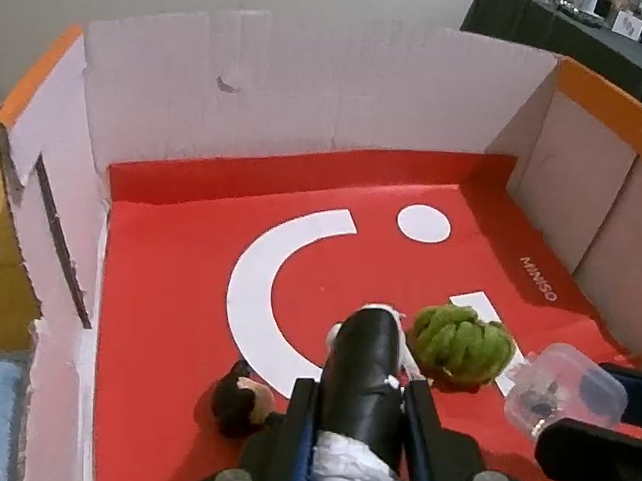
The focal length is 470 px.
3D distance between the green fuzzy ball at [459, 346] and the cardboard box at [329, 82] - 0.152 m
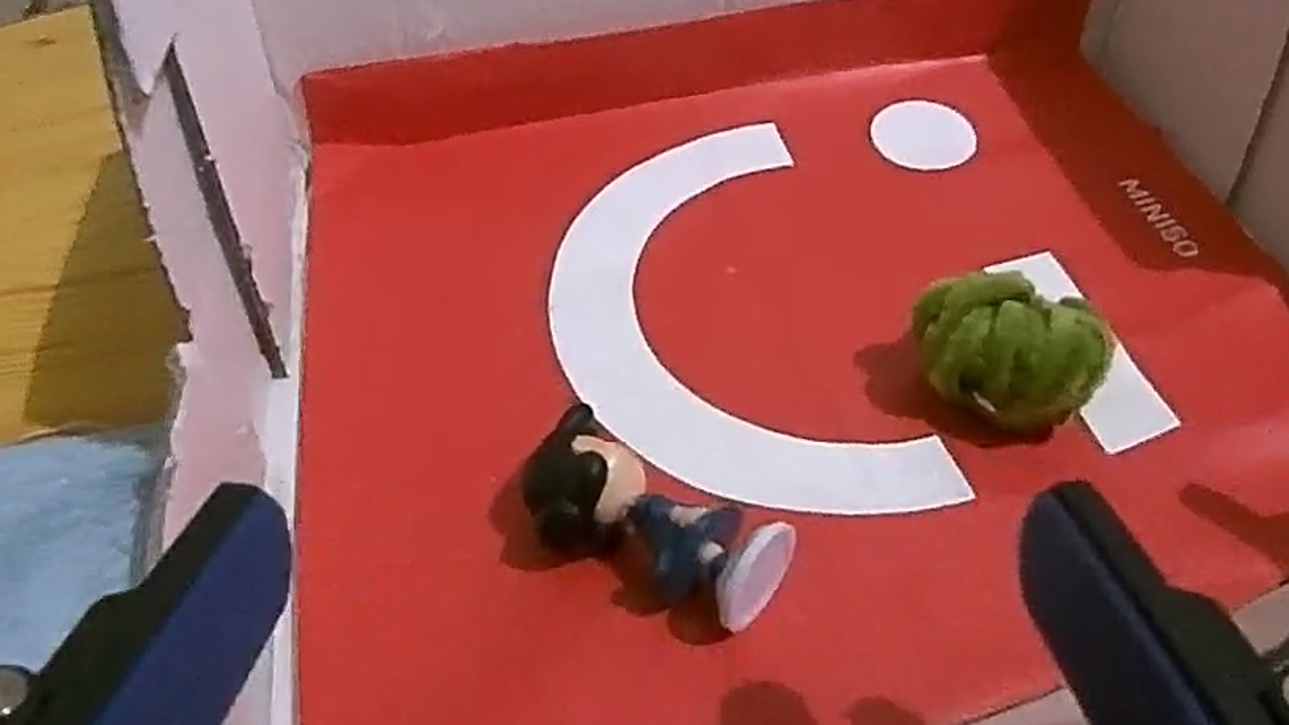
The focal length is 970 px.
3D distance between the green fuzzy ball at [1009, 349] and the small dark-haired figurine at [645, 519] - 0.082 m
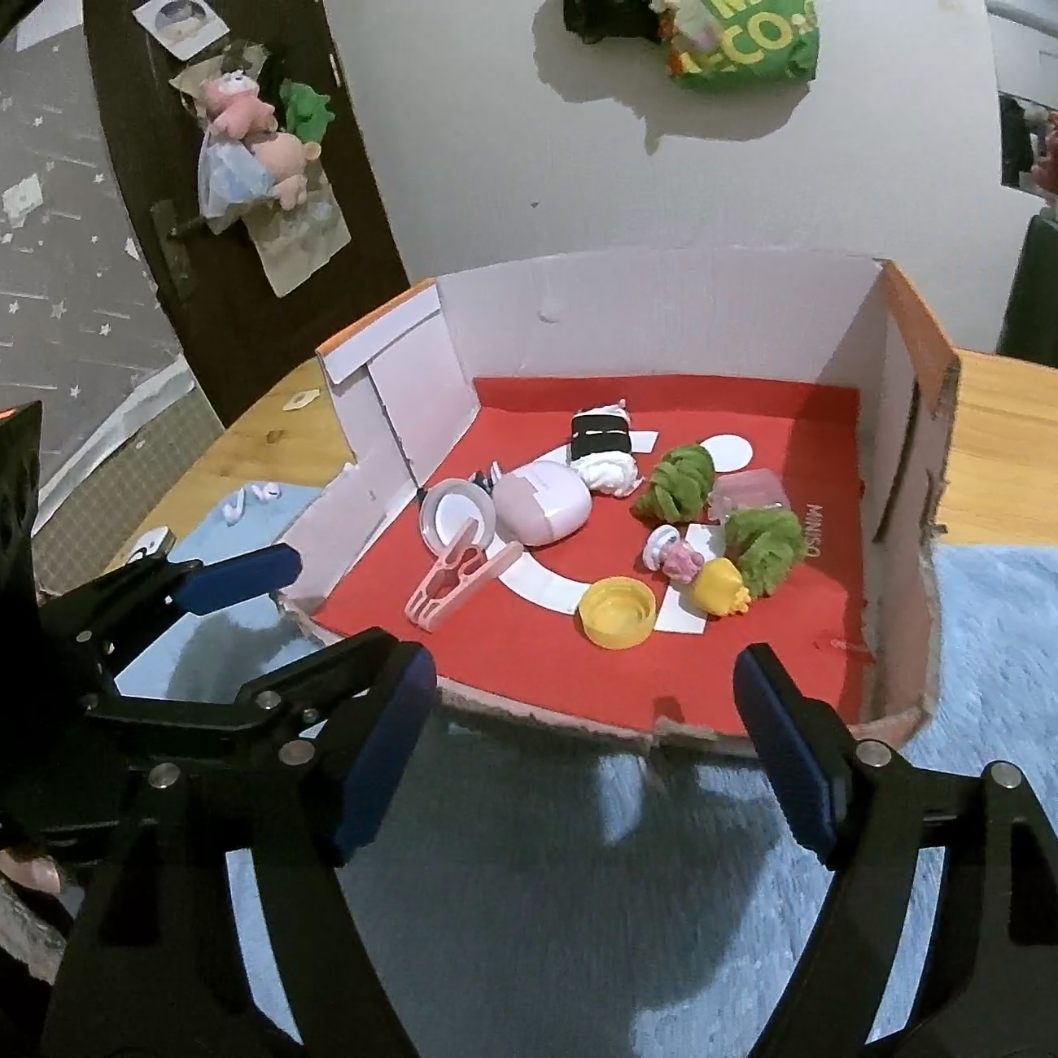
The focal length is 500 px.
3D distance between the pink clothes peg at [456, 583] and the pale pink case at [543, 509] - 0.053 m
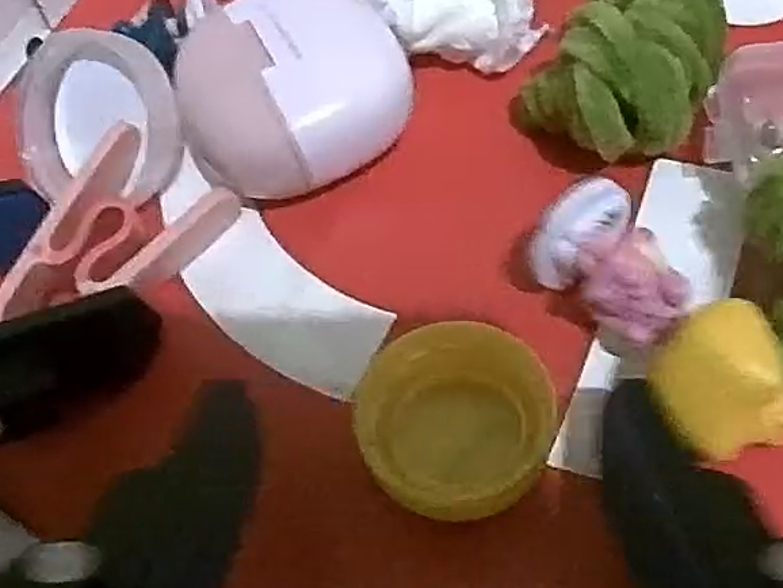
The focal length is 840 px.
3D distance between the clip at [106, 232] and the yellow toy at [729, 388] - 0.116 m
